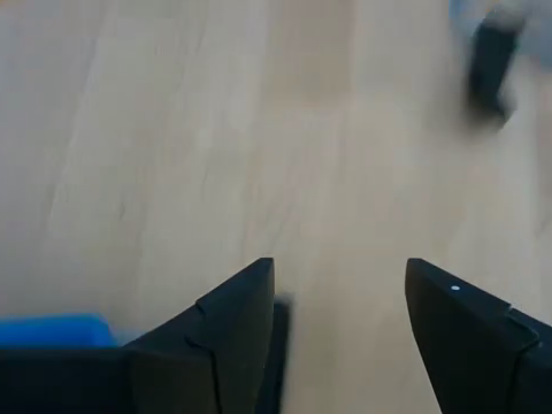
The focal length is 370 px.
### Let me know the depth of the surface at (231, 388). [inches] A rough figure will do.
3 in.

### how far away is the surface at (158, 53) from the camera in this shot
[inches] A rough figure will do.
8 in.

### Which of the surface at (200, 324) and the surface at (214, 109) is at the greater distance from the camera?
The surface at (214, 109).

